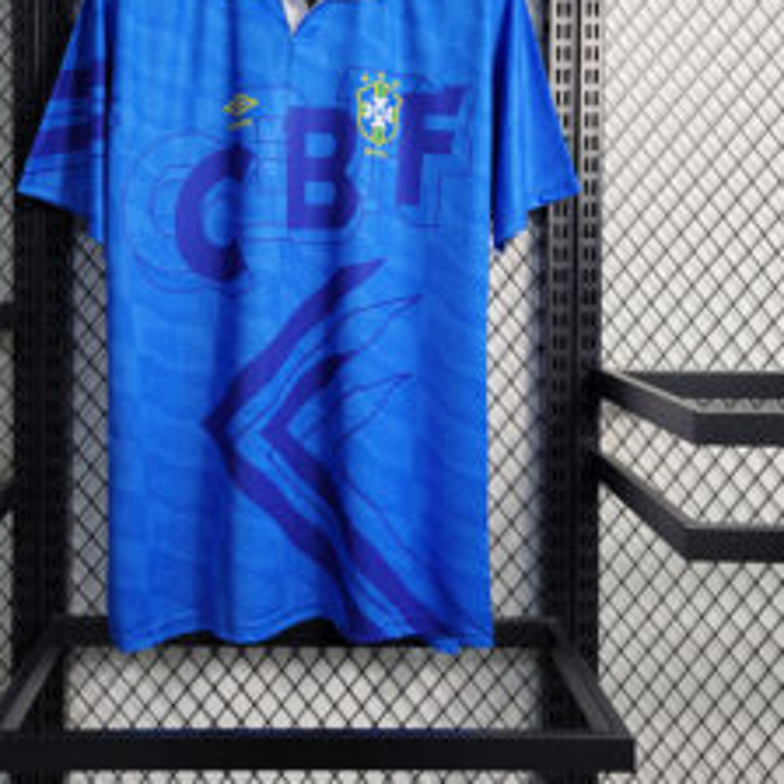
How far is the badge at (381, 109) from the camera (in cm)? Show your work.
Edges: (378, 72), (378, 156)
Actual span ~ 8.6 cm
Span in pixels = 156 - 72 = 84 px
Focal length ~ 1050 px
Distance = focal length * actual span / span in pixels = 1050 * 8.6 / 84 = 107.5 cm
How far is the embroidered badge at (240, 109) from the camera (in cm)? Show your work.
Edges: (240, 92), (240, 129)
Actual span ~ 3.8 cm
Span in pixels = 129 - 92 = 37 px
Distance = focal length * actual span / span in pixels = 1050 * 3.8 / 37 = 107.8 cm
